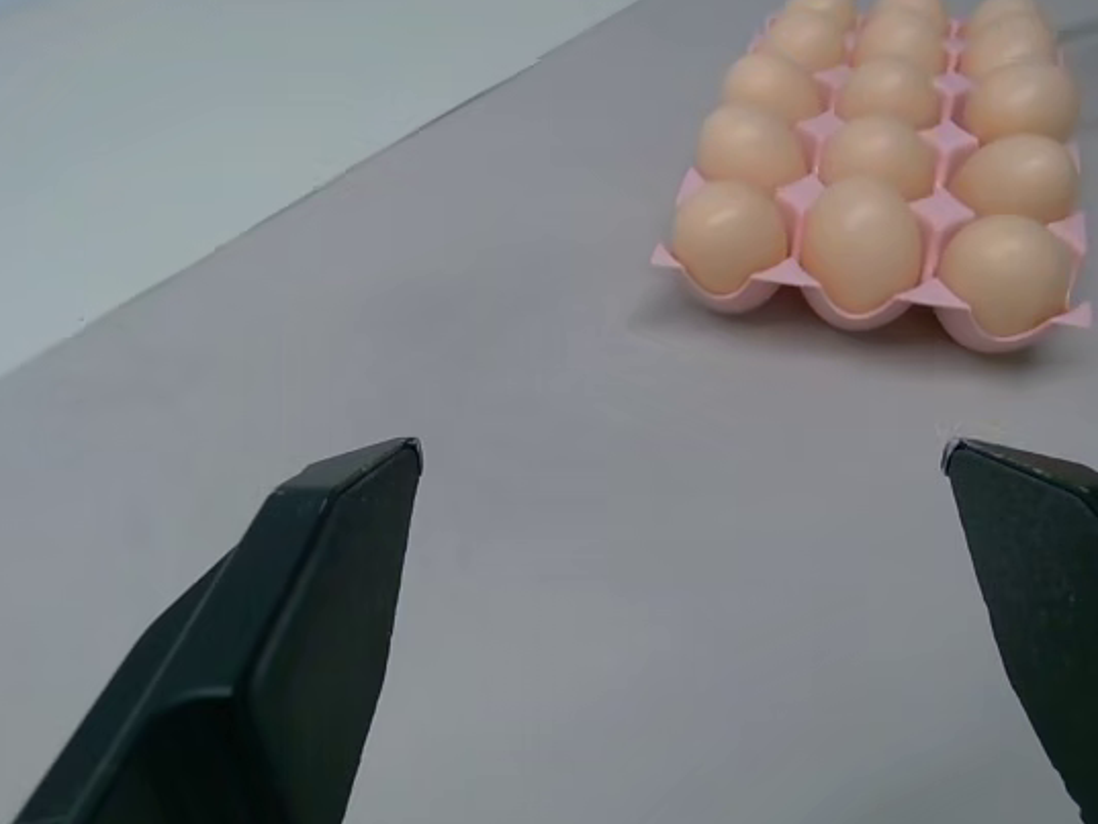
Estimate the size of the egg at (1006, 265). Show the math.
Physical size ≈ 3.8 cm
Opposite edges: (971, 223), (1049, 318)
Apparent size = sqrt((1049 - 971)^2 + (318 - 223)^2) = 123 px
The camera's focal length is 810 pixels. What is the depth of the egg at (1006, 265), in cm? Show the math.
Distance = focal length * physical size / apparent size = 810 * 3.8 / 123 = 25.0 cm
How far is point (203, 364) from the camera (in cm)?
27.7
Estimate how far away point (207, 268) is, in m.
0.32
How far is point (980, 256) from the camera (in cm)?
24.8
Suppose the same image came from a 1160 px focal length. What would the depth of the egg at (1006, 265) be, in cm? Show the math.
Distance = focal length * physical size / apparent size = 1160 * 3.8 / 123 = 35.8 cm
